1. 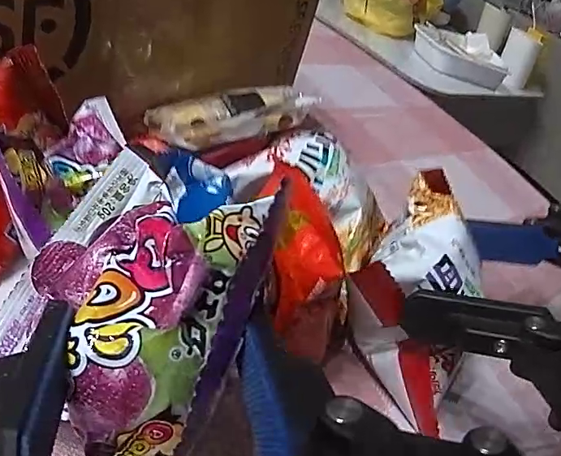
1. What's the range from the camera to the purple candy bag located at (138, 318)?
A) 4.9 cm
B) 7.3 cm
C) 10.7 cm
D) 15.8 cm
C
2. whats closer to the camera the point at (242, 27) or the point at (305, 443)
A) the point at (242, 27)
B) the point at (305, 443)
B
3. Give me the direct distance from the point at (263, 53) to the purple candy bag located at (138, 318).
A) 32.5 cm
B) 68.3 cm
A
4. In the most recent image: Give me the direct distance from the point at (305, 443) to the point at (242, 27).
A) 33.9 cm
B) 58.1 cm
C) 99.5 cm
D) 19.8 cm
A
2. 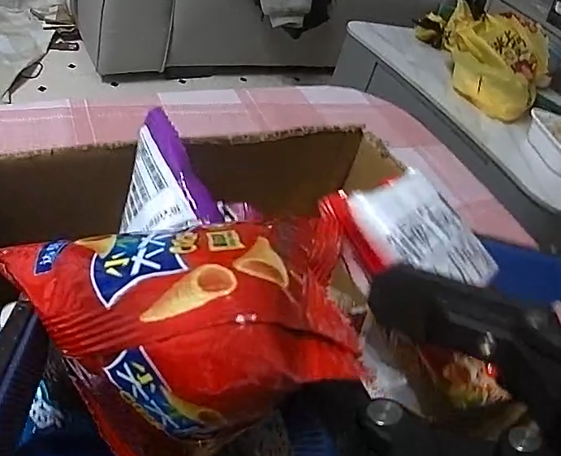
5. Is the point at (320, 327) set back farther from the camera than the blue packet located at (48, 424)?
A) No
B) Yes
A
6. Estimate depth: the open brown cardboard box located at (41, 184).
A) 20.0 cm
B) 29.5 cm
A
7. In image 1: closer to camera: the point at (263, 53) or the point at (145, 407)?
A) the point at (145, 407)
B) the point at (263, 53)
A
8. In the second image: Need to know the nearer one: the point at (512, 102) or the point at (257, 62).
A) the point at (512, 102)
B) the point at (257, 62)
A
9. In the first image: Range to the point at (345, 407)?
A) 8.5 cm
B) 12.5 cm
A
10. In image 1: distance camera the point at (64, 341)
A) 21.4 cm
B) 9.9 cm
B
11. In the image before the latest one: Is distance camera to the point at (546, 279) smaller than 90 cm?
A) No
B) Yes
B
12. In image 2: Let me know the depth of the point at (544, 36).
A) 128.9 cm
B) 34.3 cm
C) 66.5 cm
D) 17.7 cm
A
